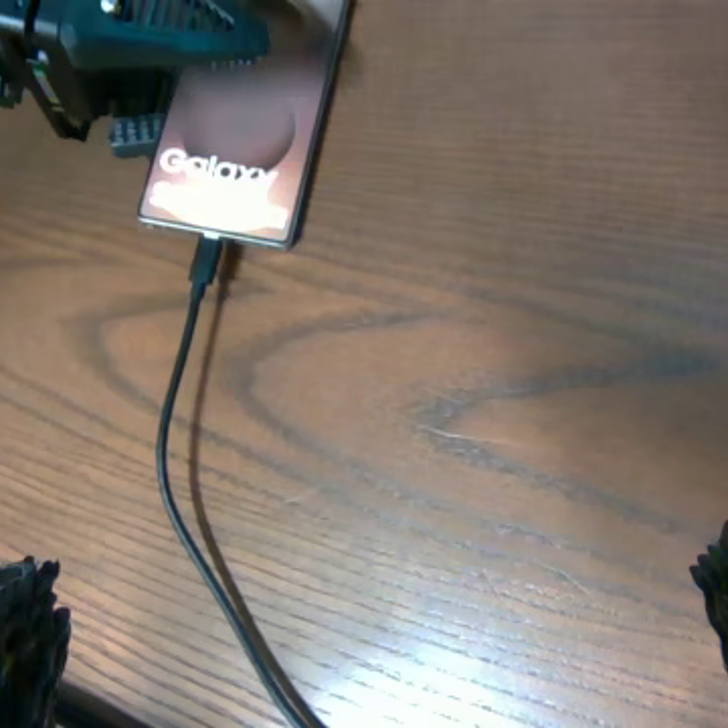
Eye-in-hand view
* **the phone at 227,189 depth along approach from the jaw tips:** 10.4in.
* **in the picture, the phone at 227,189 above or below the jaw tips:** Above.
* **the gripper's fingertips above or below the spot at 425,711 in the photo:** Above.
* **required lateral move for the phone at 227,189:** Left.
